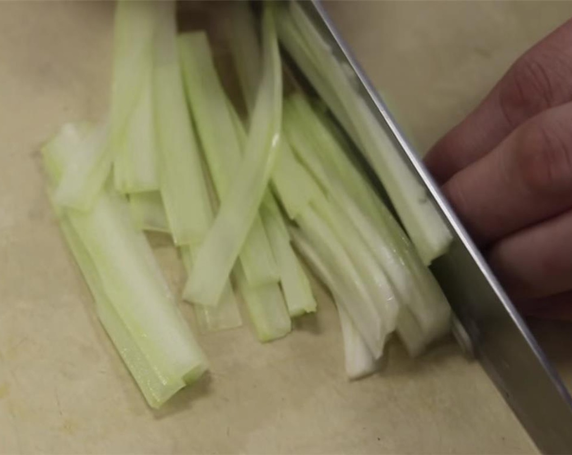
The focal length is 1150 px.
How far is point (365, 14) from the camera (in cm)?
30.3
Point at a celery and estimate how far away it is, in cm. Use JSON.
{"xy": [243, 182], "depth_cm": 26.7}
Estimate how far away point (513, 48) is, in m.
0.301
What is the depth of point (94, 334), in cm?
25.4
